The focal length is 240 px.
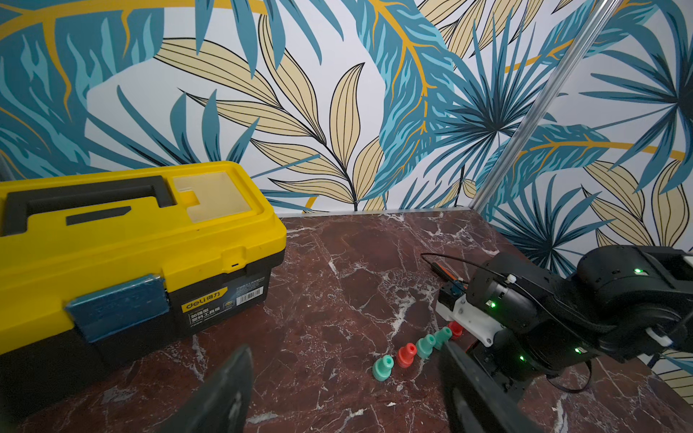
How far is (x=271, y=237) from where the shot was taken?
31.9cm

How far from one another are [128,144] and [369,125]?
0.47 metres

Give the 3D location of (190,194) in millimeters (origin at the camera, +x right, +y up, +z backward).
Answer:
(-198, 25, -310)

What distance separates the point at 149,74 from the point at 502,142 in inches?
37.33

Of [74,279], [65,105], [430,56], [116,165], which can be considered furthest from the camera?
[430,56]

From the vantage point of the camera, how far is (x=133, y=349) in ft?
0.95

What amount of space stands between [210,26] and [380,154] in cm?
42.6

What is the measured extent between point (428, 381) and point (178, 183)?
46.5cm

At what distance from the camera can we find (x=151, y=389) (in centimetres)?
29.5

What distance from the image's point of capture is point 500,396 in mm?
67

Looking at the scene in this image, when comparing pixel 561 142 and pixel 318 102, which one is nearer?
pixel 318 102

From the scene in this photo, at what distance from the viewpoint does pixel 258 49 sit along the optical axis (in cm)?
41.8

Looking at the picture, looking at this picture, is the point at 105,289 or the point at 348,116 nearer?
the point at 105,289

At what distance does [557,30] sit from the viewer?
63.8cm

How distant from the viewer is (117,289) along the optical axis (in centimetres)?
22.1

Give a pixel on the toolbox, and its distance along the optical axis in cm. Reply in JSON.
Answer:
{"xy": [123, 239], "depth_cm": 23.5}

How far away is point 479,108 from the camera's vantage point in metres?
0.69

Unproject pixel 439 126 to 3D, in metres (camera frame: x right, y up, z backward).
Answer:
(0.258, 0.232, -0.673)
